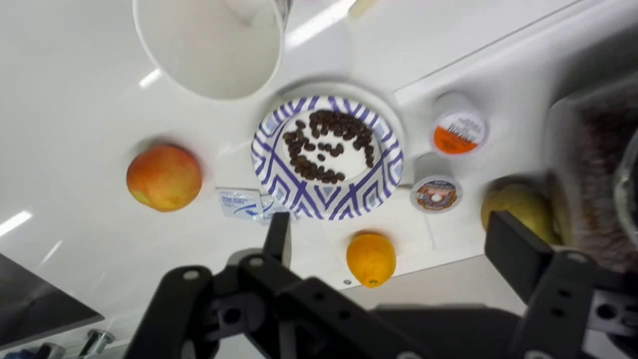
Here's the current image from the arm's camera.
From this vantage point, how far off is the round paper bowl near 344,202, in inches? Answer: Approximately 16.1 inches
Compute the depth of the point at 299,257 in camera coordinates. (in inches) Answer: Approximately 20.7 inches
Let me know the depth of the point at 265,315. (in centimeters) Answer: Approximately 11.3 centimeters
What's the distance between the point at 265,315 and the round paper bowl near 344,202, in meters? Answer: Approximately 0.300 meters
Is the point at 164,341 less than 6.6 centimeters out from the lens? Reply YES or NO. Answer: NO
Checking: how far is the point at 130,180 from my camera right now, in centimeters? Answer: Approximately 39.0 centimeters
